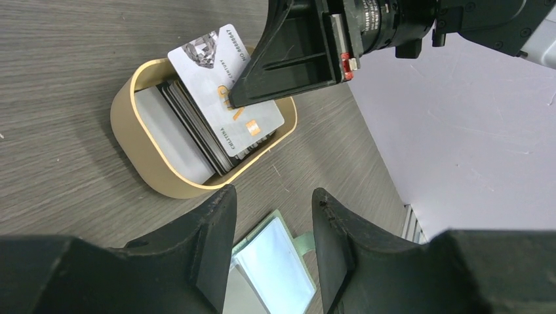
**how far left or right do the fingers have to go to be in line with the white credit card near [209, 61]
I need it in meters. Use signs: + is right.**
-0.046

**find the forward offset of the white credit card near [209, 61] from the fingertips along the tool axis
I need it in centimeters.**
10.0

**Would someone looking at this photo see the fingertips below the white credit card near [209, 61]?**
yes

